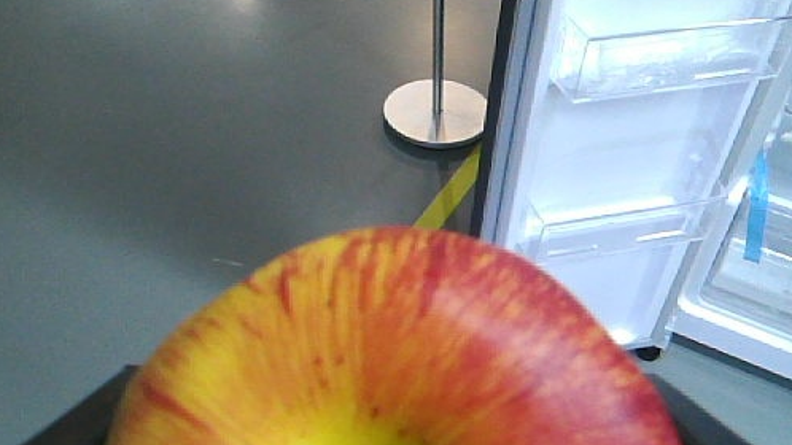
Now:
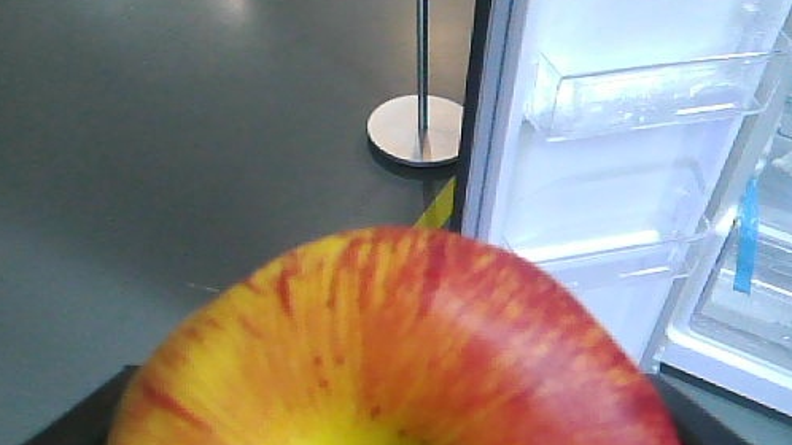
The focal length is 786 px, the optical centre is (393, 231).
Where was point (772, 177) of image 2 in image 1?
[780, 151]
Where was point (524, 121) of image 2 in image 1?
[550, 85]
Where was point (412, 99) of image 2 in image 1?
[427, 83]
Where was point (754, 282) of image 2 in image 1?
[764, 250]
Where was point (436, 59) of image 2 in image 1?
[451, 45]
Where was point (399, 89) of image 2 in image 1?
[415, 74]
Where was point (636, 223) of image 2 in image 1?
[653, 188]
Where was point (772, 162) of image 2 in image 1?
[781, 137]
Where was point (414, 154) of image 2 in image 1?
[429, 136]
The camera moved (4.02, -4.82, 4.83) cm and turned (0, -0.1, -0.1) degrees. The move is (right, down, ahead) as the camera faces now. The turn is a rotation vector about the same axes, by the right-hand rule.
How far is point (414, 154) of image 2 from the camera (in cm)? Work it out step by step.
In image 1: (429, 136)
Lens distortion: small
With the camera's turn undone = (429, 136) rotated by (0, 0.1, 0.1) degrees = (431, 136)
Disparity in y = 136 - 154 = -18 px
Pixels from centre = 136 - 231 = -95 px
Depth = (focal length · move down - pixels from centre · move ahead) / disparity = (786 · (-4.82) - (-95) · 4.83) / (-18) = (-3788.52 - (-458.85)) / (-18) = -3329.67 / (-18) = 185.0 cm
